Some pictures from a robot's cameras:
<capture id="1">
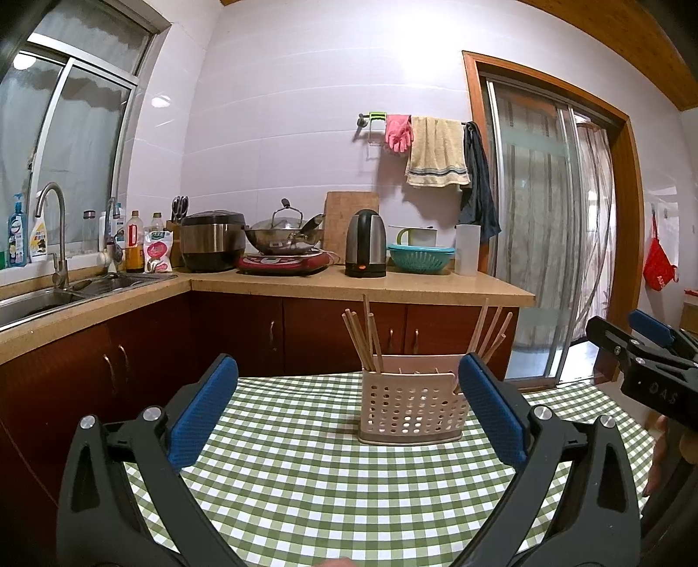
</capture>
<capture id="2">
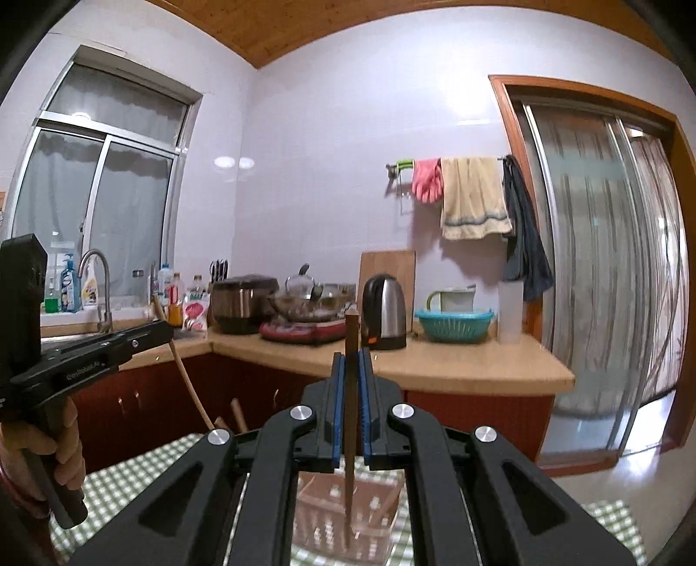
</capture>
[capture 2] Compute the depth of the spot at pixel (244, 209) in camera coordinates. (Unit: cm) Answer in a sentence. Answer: The picture puts the spot at pixel (244, 209) at a depth of 161.0 cm.
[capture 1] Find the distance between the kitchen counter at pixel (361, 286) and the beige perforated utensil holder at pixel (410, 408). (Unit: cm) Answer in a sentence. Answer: The vector from the kitchen counter at pixel (361, 286) to the beige perforated utensil holder at pixel (410, 408) has a length of 44.5 cm.
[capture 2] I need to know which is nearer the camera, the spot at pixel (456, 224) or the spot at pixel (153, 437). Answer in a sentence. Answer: Of the spot at pixel (456, 224) and the spot at pixel (153, 437), the shallower in depth is the spot at pixel (153, 437).
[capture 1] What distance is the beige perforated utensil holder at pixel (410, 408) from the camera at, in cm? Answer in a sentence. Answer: In camera coordinates, the beige perforated utensil holder at pixel (410, 408) has a depth of 37.3 cm.
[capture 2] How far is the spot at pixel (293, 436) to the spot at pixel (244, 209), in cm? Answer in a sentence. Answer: A string stretched from the spot at pixel (293, 436) to the spot at pixel (244, 209) would measure 179.1 cm.
